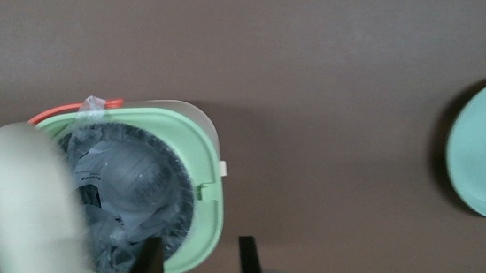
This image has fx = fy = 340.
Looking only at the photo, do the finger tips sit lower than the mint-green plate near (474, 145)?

Yes.

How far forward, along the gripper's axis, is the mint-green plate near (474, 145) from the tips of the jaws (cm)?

The mint-green plate near (474, 145): 29.4 cm.

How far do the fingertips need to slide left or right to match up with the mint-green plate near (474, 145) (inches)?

About 13.3 in to the right, I think.

